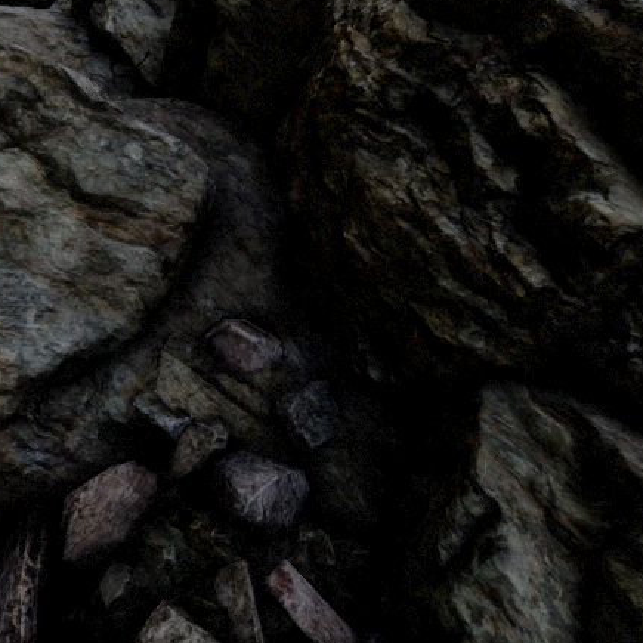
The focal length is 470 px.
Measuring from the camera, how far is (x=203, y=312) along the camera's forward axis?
428 cm

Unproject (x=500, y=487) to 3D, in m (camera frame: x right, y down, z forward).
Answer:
(1.05, 1.01, 2.90)

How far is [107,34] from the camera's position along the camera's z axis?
681 cm

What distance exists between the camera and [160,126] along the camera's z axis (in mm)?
5546

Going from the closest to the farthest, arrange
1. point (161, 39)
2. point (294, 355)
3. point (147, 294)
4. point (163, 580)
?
point (163, 580), point (147, 294), point (294, 355), point (161, 39)

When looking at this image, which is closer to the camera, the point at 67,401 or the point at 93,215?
the point at 67,401

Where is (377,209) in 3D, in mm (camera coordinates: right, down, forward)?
(387, -801, 3648)

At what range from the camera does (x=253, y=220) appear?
5059mm

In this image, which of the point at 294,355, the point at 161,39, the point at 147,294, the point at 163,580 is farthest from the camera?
the point at 161,39

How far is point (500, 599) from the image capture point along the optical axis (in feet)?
7.97

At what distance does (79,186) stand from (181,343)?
150cm

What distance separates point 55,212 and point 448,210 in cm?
293

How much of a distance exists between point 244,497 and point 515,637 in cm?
178

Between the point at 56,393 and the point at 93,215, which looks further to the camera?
the point at 93,215

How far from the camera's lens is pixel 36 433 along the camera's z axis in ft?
10.6

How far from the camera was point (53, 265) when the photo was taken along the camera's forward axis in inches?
136

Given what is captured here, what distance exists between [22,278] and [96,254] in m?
0.59

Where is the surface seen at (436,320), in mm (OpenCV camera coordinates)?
(799, 11, 3516)

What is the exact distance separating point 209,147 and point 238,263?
1.75 metres

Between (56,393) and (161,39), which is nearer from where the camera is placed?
(56,393)

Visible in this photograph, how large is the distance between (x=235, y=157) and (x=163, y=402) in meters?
3.14

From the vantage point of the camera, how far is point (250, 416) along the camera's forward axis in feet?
12.6

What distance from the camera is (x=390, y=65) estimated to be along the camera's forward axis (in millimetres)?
3534
